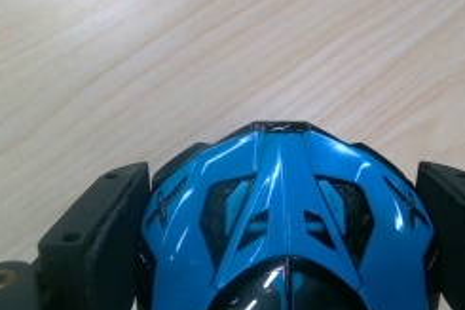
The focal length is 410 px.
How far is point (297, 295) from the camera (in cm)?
7.1
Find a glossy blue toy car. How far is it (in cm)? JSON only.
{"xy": [289, 299], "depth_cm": 7.1}
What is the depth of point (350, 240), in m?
0.08
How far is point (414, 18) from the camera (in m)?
0.20
